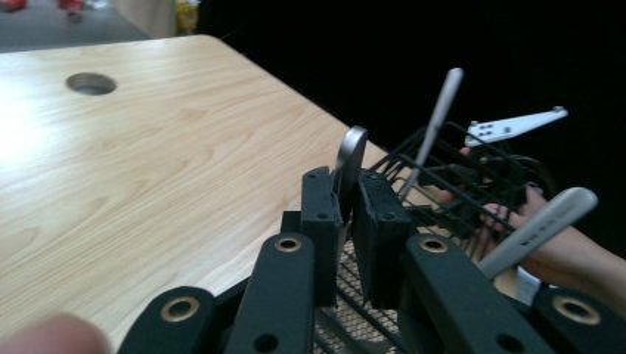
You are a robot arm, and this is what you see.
Q: closer to camera: the point at (231, 263) or the point at (118, 14)? Answer in a sentence.
A: It's the point at (231, 263).
Q: am i right that the point at (118, 16) is further from camera than the point at (232, 233)
(yes/no)
A: Yes
Q: Say how far the point at (19, 30) is from the point at (59, 191). Measure in cm. Roughly is fine. Tell me briefly.
A: approx 178 cm
Q: From the camera's point of view, is the point at (19, 30) more than 68 cm away? (yes/no)
A: Yes
Q: Camera distance of the point at (59, 191), in cm? Roughly is fine. Tell me briefly.
A: Around 26 cm.
Q: What's the depth to the point at (142, 165), in cm? Roughly is fine. Tell me briefly.
A: Close to 30 cm.
Q: Checking: how far is the point at (142, 165) from the point at (118, 14), in cm? Roughly is fine. Answer in a sentence.
A: I get 208 cm.
